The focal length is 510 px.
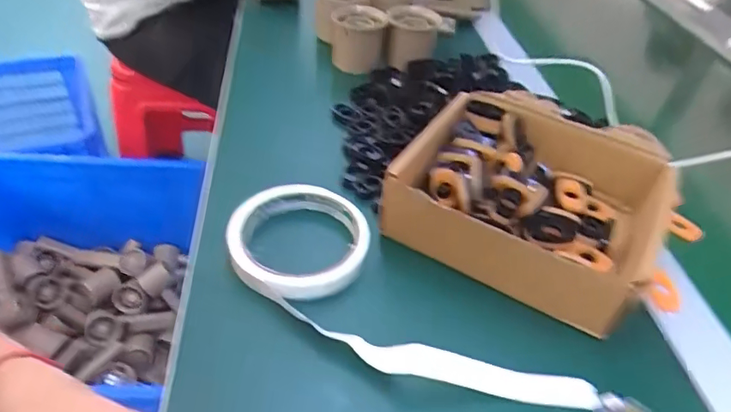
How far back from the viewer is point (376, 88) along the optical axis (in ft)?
1.663

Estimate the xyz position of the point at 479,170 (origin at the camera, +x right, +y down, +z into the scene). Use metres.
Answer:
(0.083, -0.026, 0.376)

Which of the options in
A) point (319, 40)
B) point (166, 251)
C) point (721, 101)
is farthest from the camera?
point (721, 101)

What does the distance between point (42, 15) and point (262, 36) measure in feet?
1.952

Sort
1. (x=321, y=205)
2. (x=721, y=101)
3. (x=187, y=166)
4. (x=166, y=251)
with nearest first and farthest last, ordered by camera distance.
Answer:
(x=321, y=205), (x=187, y=166), (x=166, y=251), (x=721, y=101)

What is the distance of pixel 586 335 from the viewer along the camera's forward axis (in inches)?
12.50

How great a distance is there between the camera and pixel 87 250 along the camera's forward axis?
1.015 meters

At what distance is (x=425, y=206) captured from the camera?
331 millimetres

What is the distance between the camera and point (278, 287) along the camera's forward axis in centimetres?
31.0

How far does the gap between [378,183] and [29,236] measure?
898mm

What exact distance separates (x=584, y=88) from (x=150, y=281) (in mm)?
836

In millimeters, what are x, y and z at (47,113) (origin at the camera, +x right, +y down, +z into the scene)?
(-781, -227, 1261)

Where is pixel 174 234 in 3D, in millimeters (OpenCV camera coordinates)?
(-377, 57, 1014)

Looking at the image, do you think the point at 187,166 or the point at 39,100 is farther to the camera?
the point at 39,100

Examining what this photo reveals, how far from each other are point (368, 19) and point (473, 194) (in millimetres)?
245

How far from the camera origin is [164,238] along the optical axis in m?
1.019

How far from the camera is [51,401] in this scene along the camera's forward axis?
18.8 cm

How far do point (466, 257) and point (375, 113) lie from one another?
185mm

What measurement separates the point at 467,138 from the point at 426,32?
189 mm

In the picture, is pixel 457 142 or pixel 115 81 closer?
pixel 457 142

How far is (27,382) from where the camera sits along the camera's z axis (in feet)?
0.654

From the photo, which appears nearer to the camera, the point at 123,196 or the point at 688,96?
the point at 123,196

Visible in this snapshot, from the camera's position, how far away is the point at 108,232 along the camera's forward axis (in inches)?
39.88
